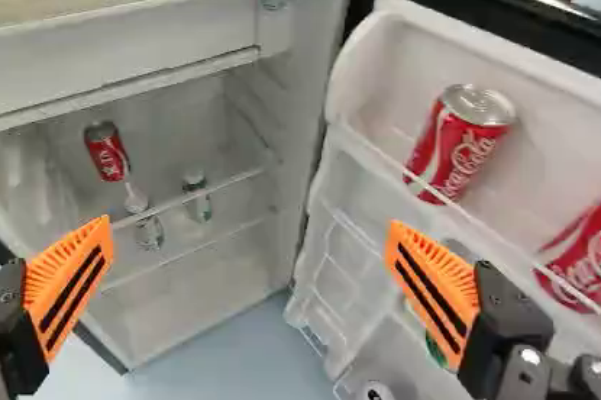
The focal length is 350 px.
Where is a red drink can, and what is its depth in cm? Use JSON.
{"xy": [469, 118], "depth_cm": 26.9}
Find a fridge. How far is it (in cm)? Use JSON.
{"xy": [277, 64], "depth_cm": 54.5}
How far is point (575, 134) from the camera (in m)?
0.25
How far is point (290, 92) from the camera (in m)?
0.54
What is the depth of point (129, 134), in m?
0.78
